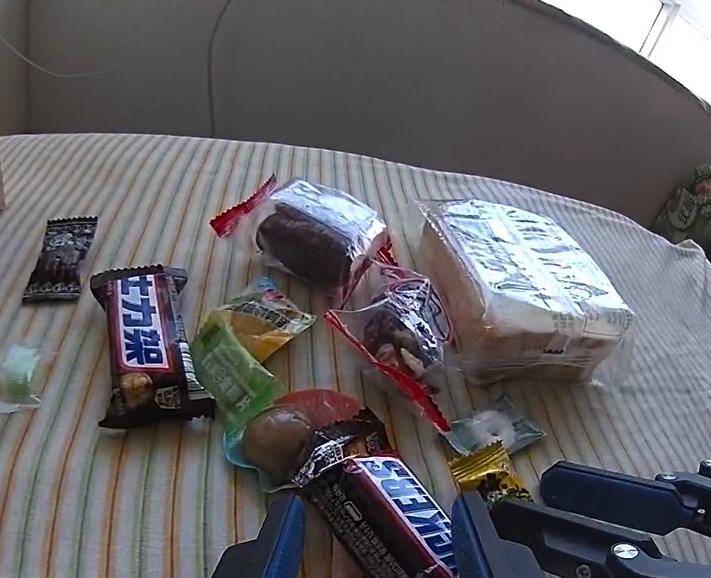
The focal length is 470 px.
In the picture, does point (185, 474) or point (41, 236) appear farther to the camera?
point (41, 236)

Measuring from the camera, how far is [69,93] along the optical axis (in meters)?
0.559

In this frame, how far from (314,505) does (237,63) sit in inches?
24.28

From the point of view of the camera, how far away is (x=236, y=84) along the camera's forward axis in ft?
1.985

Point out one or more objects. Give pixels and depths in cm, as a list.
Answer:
- striped tablecloth (5,526): 9.9 cm

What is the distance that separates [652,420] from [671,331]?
0.115 metres

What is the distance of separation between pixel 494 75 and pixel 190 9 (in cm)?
44.1

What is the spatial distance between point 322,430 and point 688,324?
322 mm

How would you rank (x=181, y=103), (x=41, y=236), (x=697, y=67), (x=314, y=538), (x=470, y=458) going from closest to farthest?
(x=314, y=538), (x=470, y=458), (x=41, y=236), (x=181, y=103), (x=697, y=67)

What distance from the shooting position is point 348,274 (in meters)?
0.201

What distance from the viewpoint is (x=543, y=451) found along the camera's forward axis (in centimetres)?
17.6

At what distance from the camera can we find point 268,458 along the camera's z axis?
0.134m

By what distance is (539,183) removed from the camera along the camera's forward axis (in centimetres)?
78.5

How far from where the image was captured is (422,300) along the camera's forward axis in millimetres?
179

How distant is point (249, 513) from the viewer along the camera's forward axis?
12.8 cm

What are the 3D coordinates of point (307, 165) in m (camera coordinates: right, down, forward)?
(-0.033, -0.085, 0.315)

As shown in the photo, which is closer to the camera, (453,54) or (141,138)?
(141,138)

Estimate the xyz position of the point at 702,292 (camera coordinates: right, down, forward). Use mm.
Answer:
(321, -14, 355)
